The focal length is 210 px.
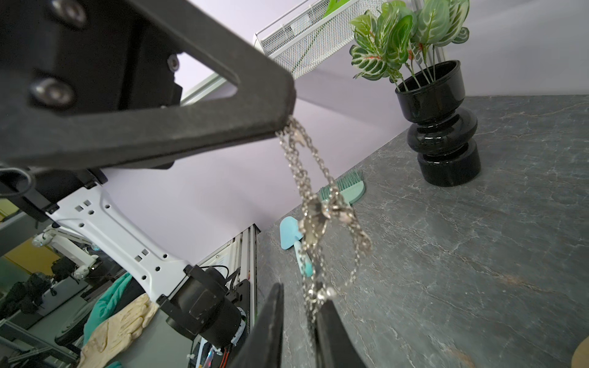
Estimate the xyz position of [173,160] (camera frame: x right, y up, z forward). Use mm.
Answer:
(-43, 6, 72)

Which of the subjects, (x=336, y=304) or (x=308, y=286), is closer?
(x=308, y=286)

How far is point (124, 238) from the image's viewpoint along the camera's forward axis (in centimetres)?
29.7

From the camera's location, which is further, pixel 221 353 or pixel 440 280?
pixel 221 353

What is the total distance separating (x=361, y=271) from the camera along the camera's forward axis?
338mm

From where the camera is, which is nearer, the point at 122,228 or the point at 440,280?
the point at 440,280

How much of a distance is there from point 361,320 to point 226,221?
1.534 ft

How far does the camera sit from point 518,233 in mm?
260

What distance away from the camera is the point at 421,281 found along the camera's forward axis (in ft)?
0.914

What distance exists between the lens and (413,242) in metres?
0.328

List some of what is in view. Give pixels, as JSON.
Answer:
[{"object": "necklace", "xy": [313, 216]}]

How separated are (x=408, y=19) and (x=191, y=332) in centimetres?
50.5

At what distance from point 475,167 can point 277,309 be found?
0.422 meters

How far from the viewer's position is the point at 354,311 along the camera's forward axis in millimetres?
296

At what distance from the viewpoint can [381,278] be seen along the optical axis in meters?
0.312

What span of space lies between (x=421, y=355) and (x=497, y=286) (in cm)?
11.2

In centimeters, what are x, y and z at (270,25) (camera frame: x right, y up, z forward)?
(-6.3, 34.3, 49.5)

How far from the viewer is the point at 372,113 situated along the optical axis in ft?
2.025
